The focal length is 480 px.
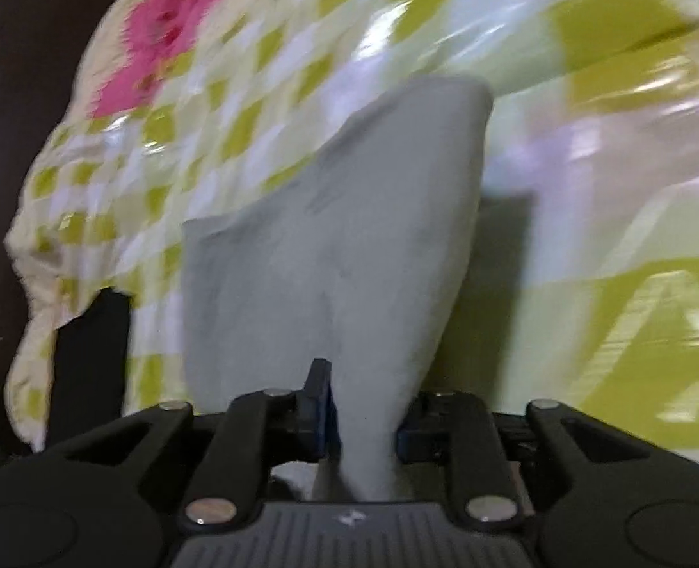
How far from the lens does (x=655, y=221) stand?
0.402 feet

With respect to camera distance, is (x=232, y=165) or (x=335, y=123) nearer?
(x=335, y=123)

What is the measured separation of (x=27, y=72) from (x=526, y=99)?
3.919ft

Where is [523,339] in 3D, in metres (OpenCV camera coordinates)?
(0.056, 0.018, 0.147)

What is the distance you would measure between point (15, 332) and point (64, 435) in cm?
47.7

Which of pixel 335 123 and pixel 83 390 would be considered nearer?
pixel 335 123

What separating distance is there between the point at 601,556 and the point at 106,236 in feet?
2.20

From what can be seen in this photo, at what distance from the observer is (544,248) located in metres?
0.15

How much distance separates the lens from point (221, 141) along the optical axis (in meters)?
0.44

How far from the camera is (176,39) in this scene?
78.9 centimetres

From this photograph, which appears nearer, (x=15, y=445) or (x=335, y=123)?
(x=335, y=123)

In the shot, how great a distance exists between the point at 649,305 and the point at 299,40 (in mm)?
367

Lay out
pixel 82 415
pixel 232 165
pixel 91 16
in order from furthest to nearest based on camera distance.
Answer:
pixel 91 16
pixel 82 415
pixel 232 165

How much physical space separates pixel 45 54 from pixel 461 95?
1219mm

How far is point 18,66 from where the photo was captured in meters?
0.87

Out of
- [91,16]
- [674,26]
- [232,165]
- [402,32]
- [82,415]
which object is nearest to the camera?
[674,26]

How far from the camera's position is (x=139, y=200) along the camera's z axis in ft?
1.87

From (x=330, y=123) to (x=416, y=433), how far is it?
0.22m

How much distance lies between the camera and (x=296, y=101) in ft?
1.11

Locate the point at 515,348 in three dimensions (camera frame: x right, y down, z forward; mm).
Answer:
(54, 21, 148)

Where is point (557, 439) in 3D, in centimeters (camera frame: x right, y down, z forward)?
(3.6, 2.7, 7.4)

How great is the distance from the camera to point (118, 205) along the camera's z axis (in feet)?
1.89

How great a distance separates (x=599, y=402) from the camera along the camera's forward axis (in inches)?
4.82
